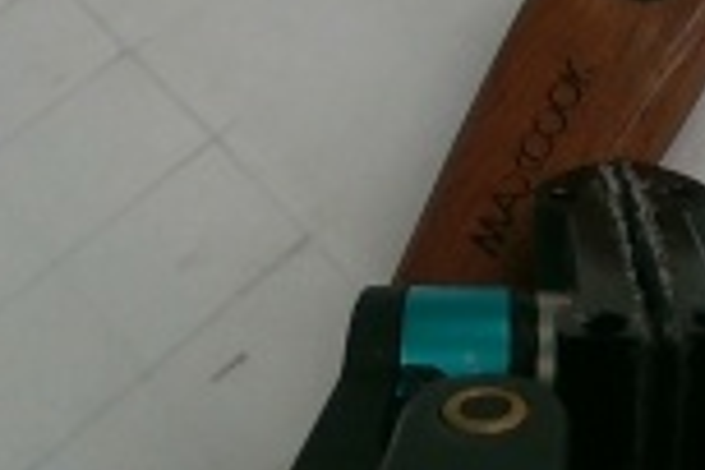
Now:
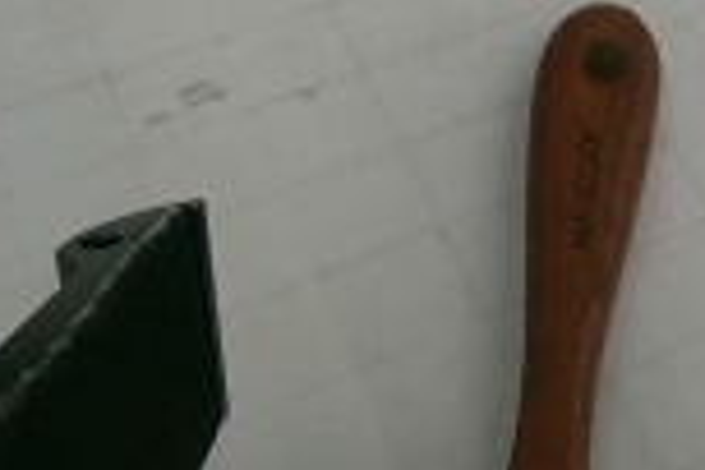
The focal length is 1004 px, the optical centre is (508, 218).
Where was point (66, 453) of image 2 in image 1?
on the gripper
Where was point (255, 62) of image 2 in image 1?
out of view
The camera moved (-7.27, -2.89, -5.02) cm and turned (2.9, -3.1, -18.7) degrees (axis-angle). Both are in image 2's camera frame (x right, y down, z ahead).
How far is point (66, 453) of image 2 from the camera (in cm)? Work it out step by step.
Match in image 1: it moves with the camera, so can't triangulate
Estimated depth ≈ 7.0 cm
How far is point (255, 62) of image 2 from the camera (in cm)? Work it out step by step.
Match in image 1: out of view, so can't triangulate
Estimated depth ≈ 19.9 cm
